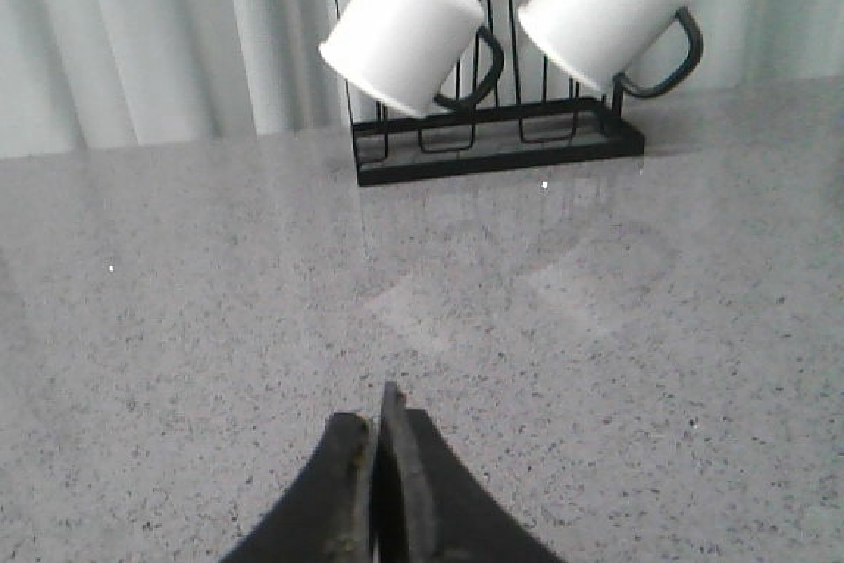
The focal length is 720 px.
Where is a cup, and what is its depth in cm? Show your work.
Position in the image: (590, 22)
Opposite edges: (530, 36), (702, 36)
Span in pixels = 702 - 530 = 172 px
True span ≈ 11.5 cm
Depth = focal length · true span / span in pixels = 720 · 11.5 / 172 = 48.1 cm
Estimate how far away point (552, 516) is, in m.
0.265
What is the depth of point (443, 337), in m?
0.370
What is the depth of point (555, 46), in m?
0.507
